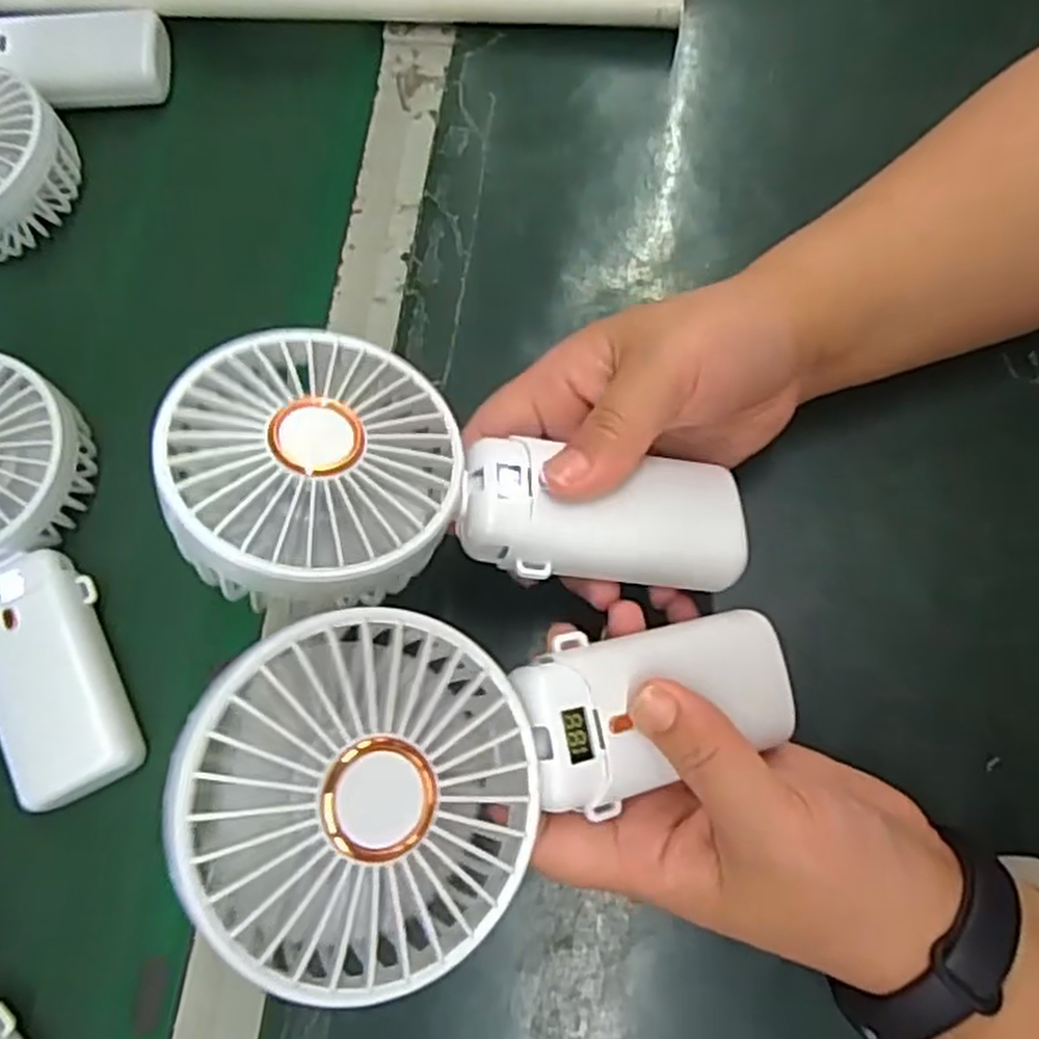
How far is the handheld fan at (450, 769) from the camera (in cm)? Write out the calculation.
Edges: (232, 966), (754, 610)
Actual size ≈ 17.3 cm
Size in pixels = √((754 − 232)² + (966 − 610)²) = 632 px
Focal length ≈ 830 px
Distance = focal length × actual size / size in pixels = 830 × 17.3 / 632 = 22.7 cm
